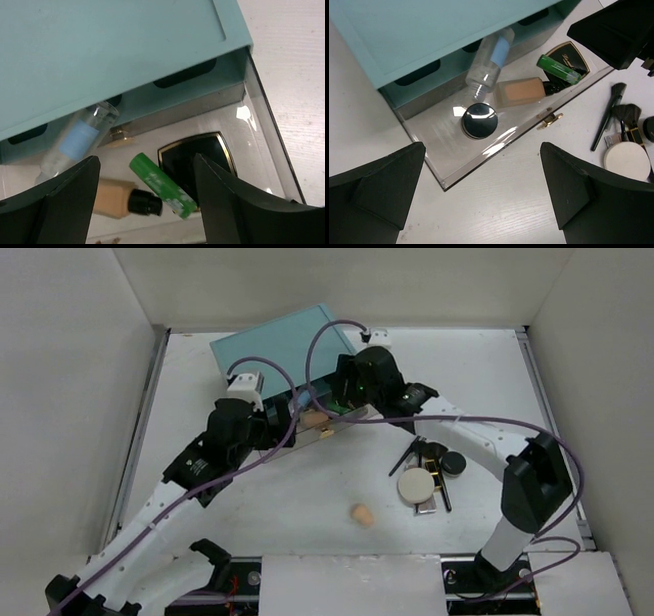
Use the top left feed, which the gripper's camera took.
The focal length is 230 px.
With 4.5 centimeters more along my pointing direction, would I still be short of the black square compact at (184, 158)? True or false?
False
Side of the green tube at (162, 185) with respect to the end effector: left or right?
The green tube at (162, 185)? right.
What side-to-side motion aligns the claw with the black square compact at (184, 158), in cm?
Probably 3.2 centimeters to the right.
